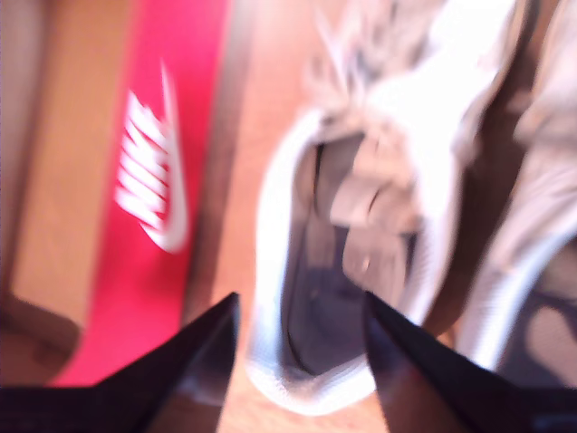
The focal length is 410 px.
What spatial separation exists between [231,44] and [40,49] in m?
0.21

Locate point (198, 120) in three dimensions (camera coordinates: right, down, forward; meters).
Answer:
(-0.064, -0.069, 0.298)

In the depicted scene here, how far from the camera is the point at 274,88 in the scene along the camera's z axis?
0.29m

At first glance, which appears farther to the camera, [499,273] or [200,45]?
[200,45]

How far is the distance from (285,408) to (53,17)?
1.338ft

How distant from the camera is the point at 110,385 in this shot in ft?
0.25

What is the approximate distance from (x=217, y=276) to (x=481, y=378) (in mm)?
233

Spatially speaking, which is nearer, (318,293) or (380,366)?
(380,366)

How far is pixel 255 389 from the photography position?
27.5 cm

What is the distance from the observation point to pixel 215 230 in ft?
0.99

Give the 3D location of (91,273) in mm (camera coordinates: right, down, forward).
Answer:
(-166, 48, 350)

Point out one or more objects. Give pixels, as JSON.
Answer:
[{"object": "white shoe", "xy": [361, 245]}]

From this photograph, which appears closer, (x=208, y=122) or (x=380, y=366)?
(x=380, y=366)

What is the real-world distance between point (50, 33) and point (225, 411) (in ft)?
1.24

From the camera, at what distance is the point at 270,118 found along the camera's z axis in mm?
294

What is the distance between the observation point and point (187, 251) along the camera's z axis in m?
0.30

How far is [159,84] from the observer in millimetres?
258

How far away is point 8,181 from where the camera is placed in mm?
391
